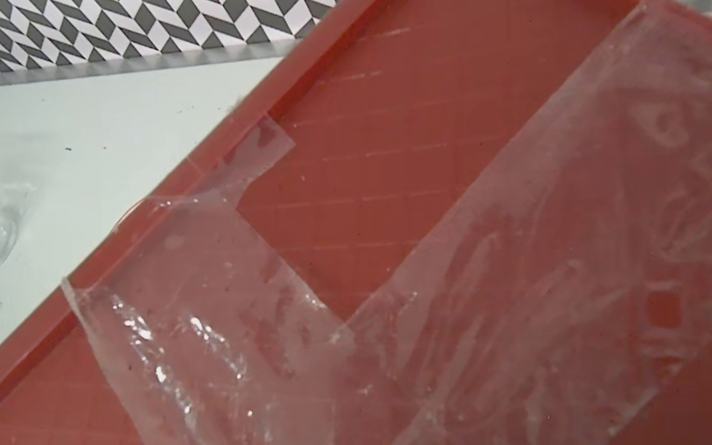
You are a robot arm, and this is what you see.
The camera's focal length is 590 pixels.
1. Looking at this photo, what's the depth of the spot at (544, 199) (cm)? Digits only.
11.9
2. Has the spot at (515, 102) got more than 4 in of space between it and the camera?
Yes.
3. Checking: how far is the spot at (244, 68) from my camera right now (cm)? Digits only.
56.1
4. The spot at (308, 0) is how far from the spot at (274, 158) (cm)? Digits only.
38.3
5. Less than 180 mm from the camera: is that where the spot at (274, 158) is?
Yes.
